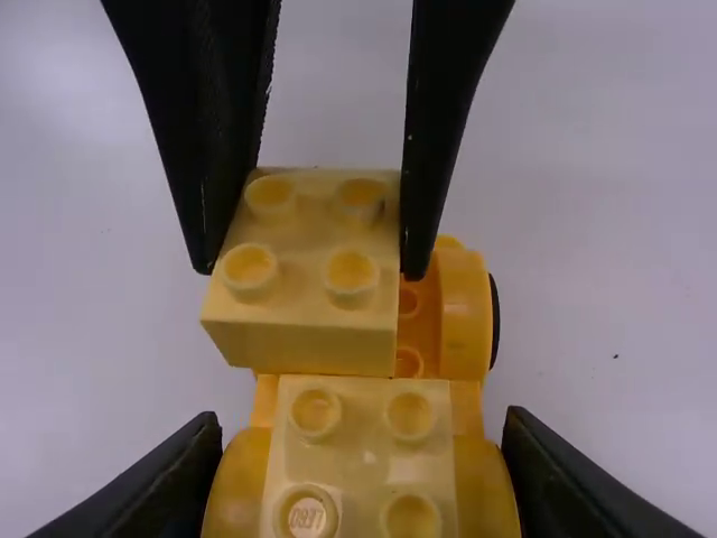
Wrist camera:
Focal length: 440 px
finger alignment to the block at column 303, row 299: left 1.0 centimeters, up 3.9 centimeters
the block at column 303, row 299 depth: 7.0 centimeters
